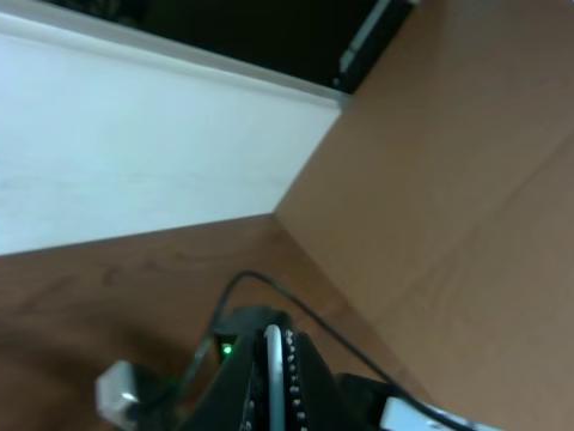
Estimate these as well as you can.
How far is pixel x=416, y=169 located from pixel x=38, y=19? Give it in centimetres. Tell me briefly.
The estimated distance from pixel x=38, y=19 to pixel x=416, y=169 is 76 centimetres.

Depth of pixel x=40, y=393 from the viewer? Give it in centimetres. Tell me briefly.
Along the camera's viewing axis, pixel x=40, y=393 is 48 centimetres out.

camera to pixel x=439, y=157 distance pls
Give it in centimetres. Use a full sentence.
The estimated depth of pixel x=439, y=157 from the camera is 87 centimetres.

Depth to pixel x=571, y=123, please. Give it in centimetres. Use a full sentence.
As far as I can tell, pixel x=571, y=123 is 74 centimetres from the camera.

